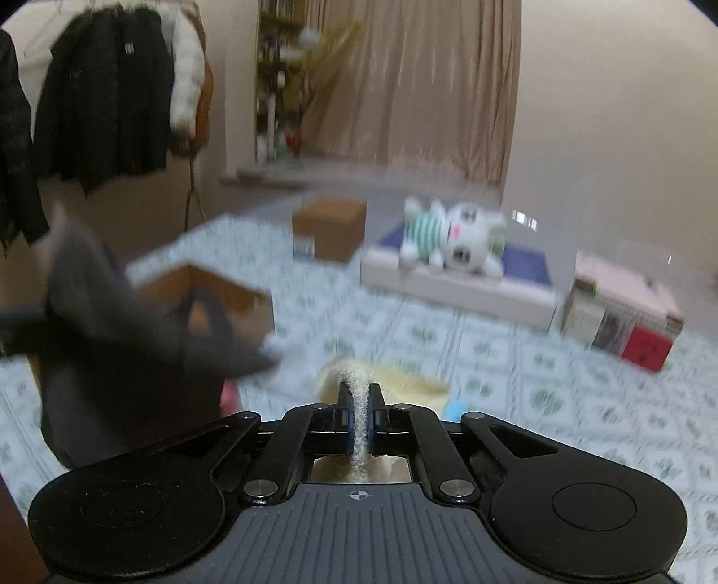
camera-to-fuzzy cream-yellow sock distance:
131 mm
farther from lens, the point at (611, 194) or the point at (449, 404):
the point at (611, 194)
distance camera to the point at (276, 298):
579 mm
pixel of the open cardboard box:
(234, 297)
